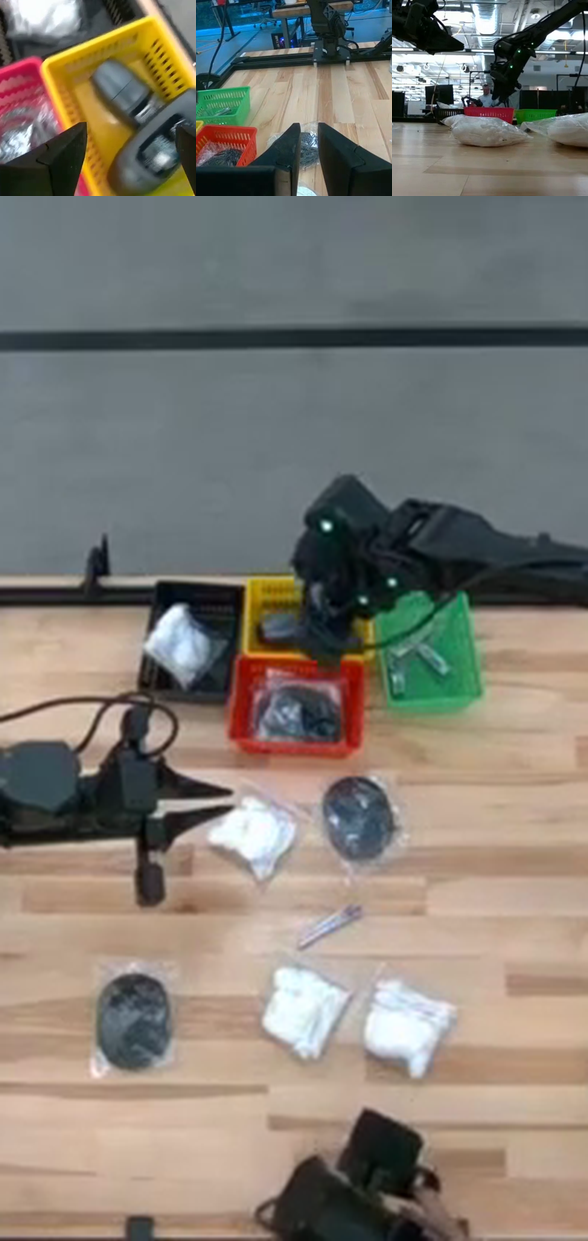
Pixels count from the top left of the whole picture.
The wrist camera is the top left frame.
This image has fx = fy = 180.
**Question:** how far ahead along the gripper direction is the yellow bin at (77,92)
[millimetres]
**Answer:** Still 92 millimetres.

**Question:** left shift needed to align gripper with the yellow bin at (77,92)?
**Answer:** yes

